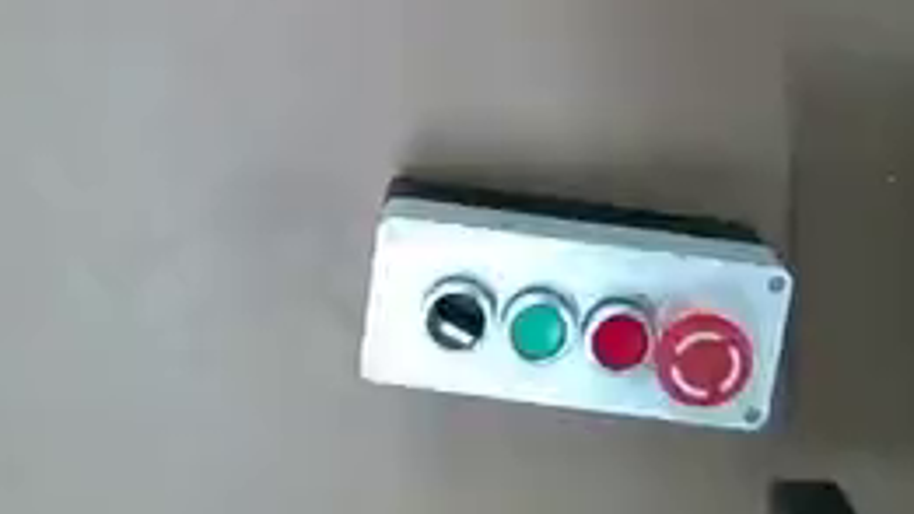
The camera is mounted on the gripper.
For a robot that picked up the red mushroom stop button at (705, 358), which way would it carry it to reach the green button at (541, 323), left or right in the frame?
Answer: Left
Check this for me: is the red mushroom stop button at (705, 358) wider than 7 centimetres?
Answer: No
